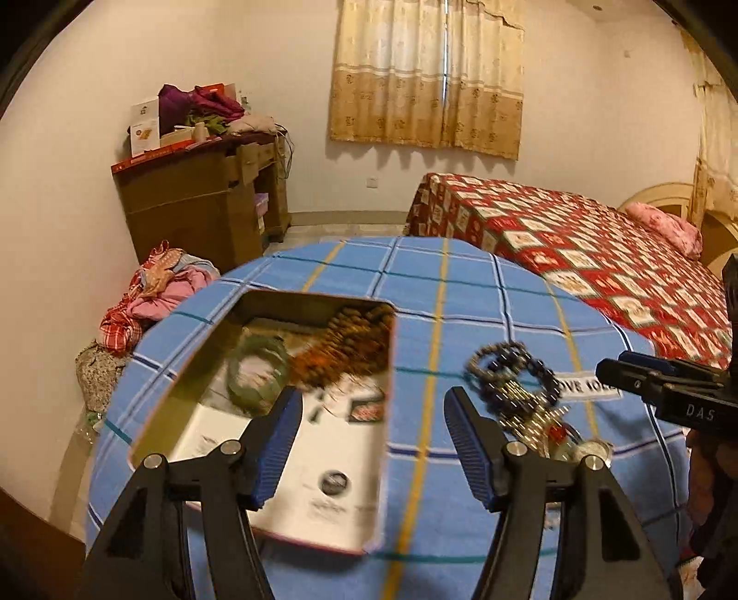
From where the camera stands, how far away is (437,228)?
3.595 ft

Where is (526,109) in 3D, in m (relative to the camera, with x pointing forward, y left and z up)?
(1.564, -1.242, 1.675)

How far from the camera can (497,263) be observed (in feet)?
1.300

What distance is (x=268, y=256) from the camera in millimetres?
385

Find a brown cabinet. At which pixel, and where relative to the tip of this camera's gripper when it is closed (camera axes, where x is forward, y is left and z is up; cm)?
(203, 203), offset (78.9, 66.9, 48.9)

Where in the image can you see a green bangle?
(256, 376)

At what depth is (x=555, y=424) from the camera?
176mm

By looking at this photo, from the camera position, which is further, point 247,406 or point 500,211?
point 500,211

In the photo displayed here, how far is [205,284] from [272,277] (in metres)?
0.811

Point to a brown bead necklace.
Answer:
[355, 339]

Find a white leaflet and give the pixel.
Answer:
[350,442]

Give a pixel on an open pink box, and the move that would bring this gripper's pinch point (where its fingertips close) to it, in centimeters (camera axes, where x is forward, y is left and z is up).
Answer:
(307, 469), offset (3.5, 4.2, -6.5)

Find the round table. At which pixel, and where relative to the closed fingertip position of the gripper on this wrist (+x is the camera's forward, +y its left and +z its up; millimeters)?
[461,296], offset (197, -108, 61)

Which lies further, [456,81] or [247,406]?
[456,81]

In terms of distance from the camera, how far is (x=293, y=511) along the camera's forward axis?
0.459ft

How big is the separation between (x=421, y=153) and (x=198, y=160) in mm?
1638

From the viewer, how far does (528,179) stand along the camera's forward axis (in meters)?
1.968

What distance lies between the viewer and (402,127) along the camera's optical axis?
5.562 ft

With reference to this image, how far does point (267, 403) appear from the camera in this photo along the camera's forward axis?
0.642 ft

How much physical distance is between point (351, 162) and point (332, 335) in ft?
6.731

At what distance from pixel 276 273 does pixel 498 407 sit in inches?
11.82

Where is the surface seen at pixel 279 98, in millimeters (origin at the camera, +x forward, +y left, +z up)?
(1507, 667, 1582)

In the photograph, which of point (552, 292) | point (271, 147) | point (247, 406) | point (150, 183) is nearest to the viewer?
point (247, 406)
